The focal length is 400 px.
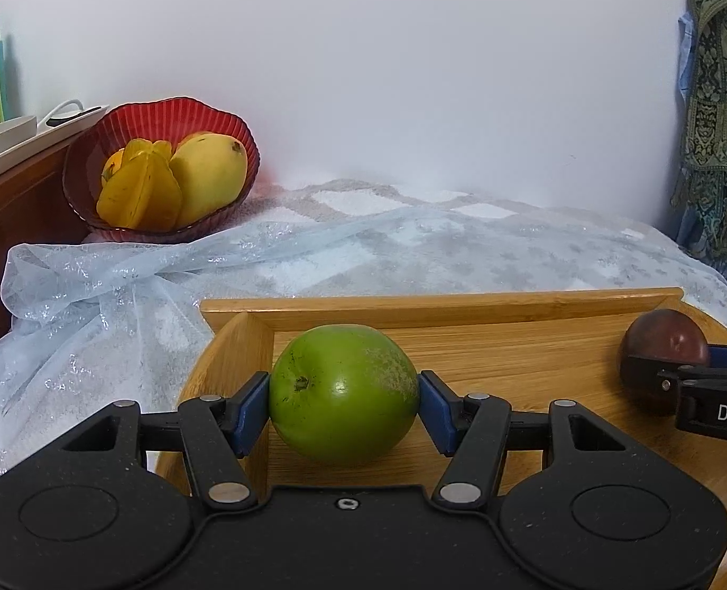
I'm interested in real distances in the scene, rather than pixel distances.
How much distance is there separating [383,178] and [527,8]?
1.093 ft

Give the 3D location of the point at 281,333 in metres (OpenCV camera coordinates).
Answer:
(-0.048, 0.022, 0.225)

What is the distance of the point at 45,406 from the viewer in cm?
16.9

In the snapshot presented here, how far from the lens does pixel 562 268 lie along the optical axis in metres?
0.338

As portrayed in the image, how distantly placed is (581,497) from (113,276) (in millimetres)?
299

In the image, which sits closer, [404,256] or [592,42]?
[404,256]

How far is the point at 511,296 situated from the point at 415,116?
34.5cm

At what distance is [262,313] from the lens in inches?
8.53

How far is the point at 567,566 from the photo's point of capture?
4.0 cm

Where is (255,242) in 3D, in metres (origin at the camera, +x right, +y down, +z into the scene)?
(-0.088, -0.043, 0.311)

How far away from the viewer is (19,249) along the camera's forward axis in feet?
0.701

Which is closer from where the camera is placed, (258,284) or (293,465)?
(293,465)

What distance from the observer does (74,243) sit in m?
0.346

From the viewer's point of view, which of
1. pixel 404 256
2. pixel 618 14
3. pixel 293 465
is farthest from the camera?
pixel 618 14

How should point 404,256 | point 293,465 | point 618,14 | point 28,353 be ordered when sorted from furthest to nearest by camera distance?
point 618,14, point 404,256, point 28,353, point 293,465

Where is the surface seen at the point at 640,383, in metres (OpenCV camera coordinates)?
(0.156, 0.051, 0.179)

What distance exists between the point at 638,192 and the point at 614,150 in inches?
4.10

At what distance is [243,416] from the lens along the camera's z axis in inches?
4.10

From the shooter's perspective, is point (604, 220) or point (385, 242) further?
point (604, 220)

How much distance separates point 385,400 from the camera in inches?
4.88

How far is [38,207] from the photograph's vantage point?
0.951 ft

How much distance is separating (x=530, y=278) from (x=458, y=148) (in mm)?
279

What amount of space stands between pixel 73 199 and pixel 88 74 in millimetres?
274
